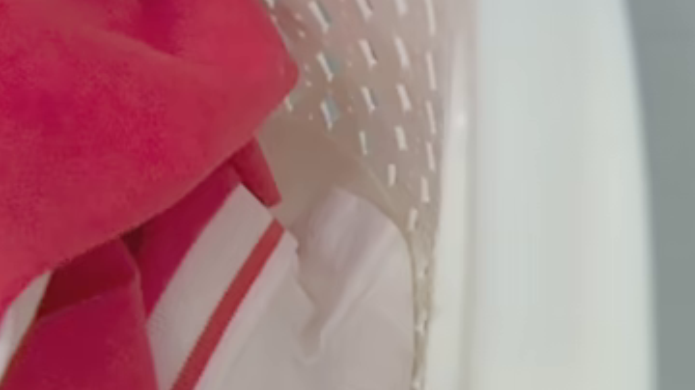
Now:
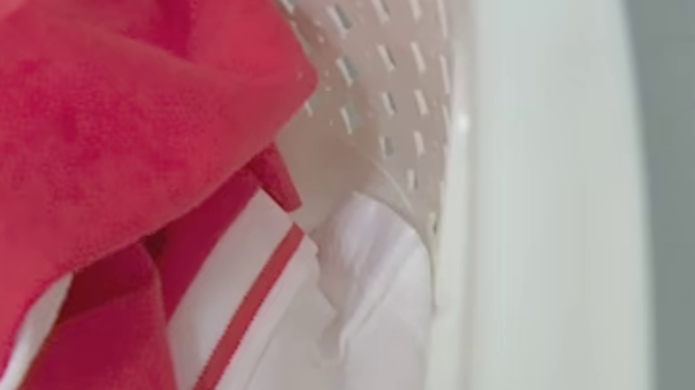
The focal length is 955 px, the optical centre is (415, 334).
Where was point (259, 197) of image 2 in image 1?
[239, 192]
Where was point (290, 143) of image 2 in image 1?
[270, 138]
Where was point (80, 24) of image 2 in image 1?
[60, 16]
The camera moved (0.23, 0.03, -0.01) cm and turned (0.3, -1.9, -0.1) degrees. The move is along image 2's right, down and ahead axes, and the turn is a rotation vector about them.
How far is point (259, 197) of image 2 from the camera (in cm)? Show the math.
Match in image 1: (239, 192)
Lens distortion: small
With the camera's turn undone = (239, 192) rotated by (-0.3, 1.9, 0.1) degrees = (272, 198)
Shift in x = 272 − 259 = 13 px
Pixels from centre = 272 − 415 = -143 px
Depth = (focal length × move right − pixels from centre × move ahead) ÷ shift = (955 × 0.23 − (-143) × (-0.01)) ÷ 13 = (219.65 − 1.43) ÷ 13 = 218.22 ÷ 13 = 16.8 cm
